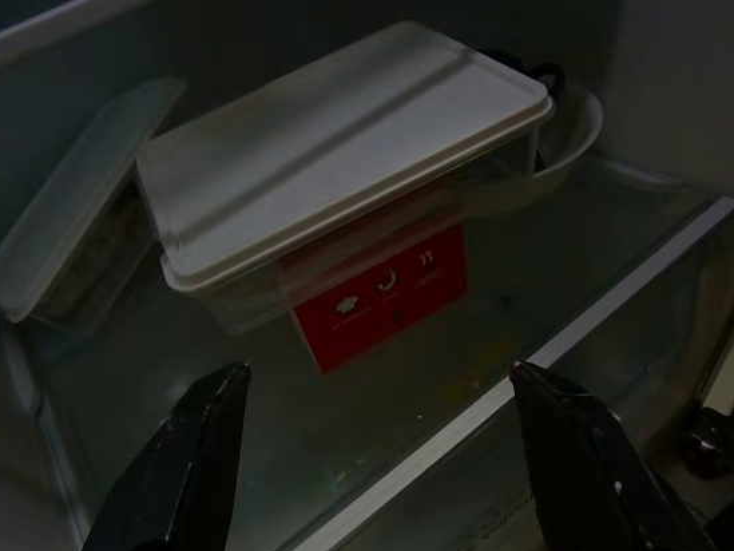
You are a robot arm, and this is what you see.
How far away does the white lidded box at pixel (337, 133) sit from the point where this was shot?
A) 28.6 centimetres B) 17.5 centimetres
A
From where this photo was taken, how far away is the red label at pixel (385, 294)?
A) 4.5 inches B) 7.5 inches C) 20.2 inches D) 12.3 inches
D
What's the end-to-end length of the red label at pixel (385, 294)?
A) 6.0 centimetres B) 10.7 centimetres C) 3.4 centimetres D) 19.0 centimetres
B
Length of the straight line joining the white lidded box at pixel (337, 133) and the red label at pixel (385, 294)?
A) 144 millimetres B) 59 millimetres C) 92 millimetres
C
